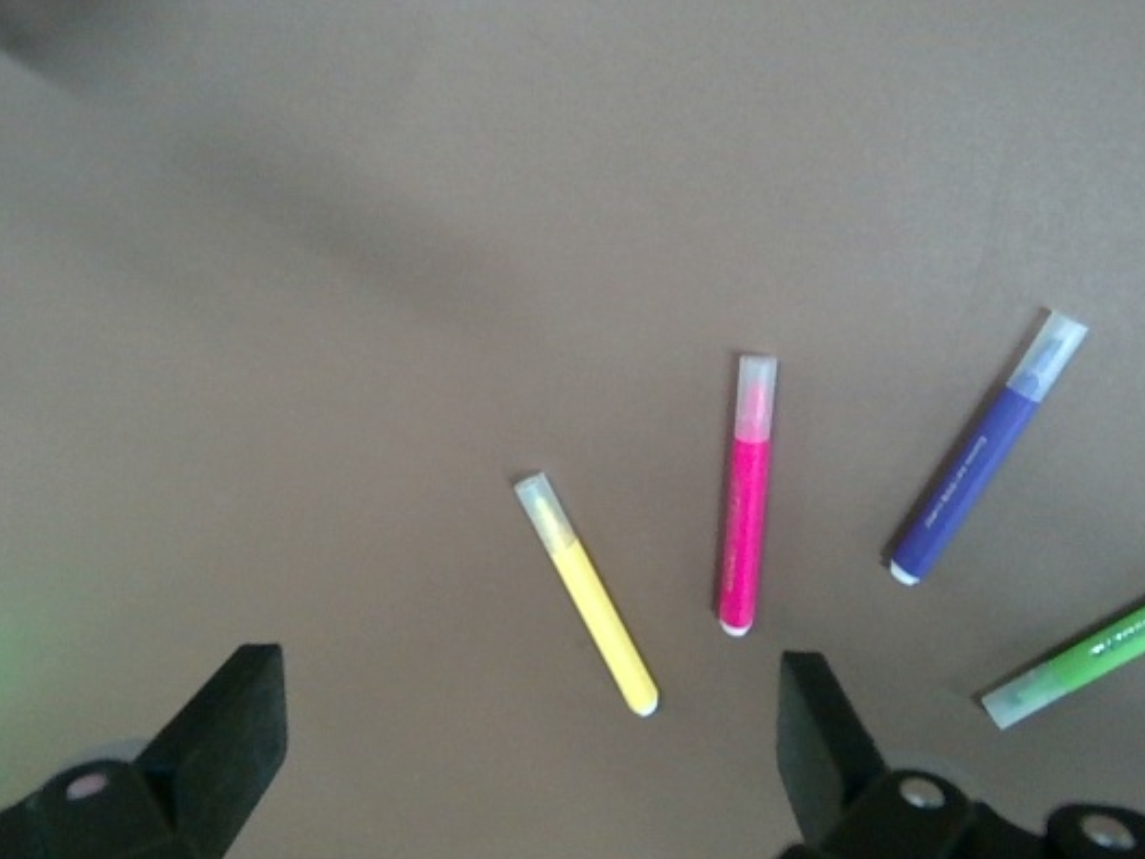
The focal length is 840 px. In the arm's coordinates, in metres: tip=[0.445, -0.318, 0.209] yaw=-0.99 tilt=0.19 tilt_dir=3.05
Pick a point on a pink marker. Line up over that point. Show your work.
Pink marker: pixel (749, 460)
Going straight down, the gripper lands at: (619, 409)
Offset right in the picture ≈ 0.057 m
Offset up in the picture ≈ -0.021 m
Picture right, in the arm's axes = (cos(yaw), sin(yaw)) = (cos(-0.99), sin(-0.99)) = (0.549, -0.836)
Picture up, in the arm's axes = (-sin(yaw), cos(yaw)) = (0.836, 0.549)
Move = offset right × picture right + offset up × picture up = 0.057 × (0.549, -0.836) + (-0.021) × (0.836, 0.549) = (0.014, -0.059) m
Target = tip + move = (0.445, -0.318) + (0.014, -0.059) = (0.459, -0.377) m
Distance to move = √(0.014² + (-0.059)²) = 0.061 m
Already lined up (within 0.02 m)? 0.061 ≥ 0.02, so no
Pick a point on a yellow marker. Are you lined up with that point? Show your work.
Yellow marker: pixel (543, 506)
Going straight down, the gripper lands at: (619, 409)
Offset right in the picture ≈ -0.034 m
Offset up in the picture ≈ -0.045 m
Picture right, in the arm's axes = (cos(yaw), sin(yaw)) = (cos(-0.99), sin(-0.99)) = (0.549, -0.836)
Picture up, in the arm's axes = (-sin(yaw), cos(yaw)) = (0.836, 0.549)
Move = offset right × picture right + offset up × picture up = -0.034 × (0.549, -0.836) + (-0.045) × (0.836, 0.549) = (-0.056, 0.004) m
Target = tip + move = (0.445, -0.318) + (-0.056, 0.004) = (0.389, -0.314) m
Distance to move = √((-0.056)² + 0.004²) = 0.056 m
Lined up (within 0.02 m)? 0.056 ≥ 0.02, so no
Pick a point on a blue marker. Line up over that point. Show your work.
Blue marker: pixel (1059, 341)
Going straight down, the gripper lands at: (619, 409)
Offset right in the picture ≈ 0.178 m
Offset up in the picture ≈ 0.033 m
Picture right, in the arm's axes = (cos(yaw), sin(yaw)) = (cos(-0.99), sin(-0.99)) = (0.549, -0.836)
Picture up, in the arm's axes = (-sin(yaw), cos(yaw)) = (0.836, 0.549)
Move = offset right × picture right + offset up × picture up = 0.178 × (0.549, -0.836) + 0.033 × (0.836, 0.549) = (0.125, -0.131) m
Target = tip + move = (0.445, -0.318) + (0.125, -0.131) = (0.570, -0.449) m
Distance to move = √(0.125² + (-0.131)²) = 0.181 m
Already lined up (within 0.02 m)? 0.181 ≥ 0.02, so no
